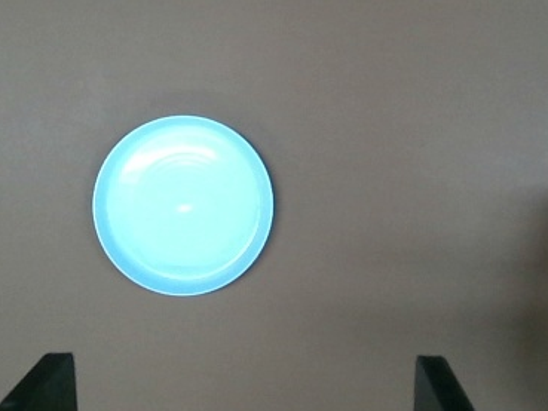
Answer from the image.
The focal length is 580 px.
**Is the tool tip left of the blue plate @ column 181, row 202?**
no

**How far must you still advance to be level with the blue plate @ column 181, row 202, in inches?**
Something like 17.3 in.

